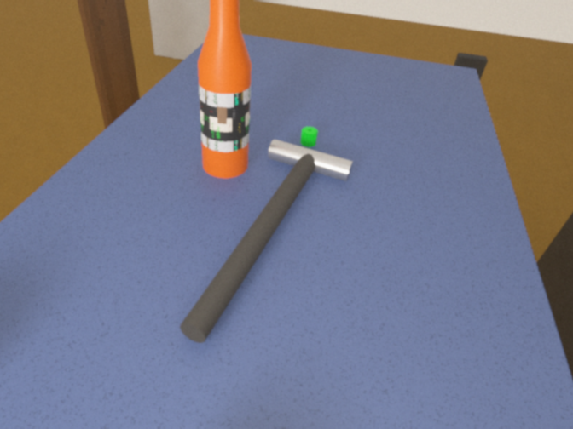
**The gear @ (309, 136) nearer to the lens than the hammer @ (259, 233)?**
no

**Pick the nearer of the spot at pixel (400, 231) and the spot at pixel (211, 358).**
The spot at pixel (211, 358) is nearer.

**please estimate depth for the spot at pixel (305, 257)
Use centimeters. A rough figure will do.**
Approximately 44 cm.

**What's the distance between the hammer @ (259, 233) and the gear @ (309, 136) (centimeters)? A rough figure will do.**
Estimated: 22 cm.

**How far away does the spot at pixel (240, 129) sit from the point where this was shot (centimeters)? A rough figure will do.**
I'd say 50 cm.

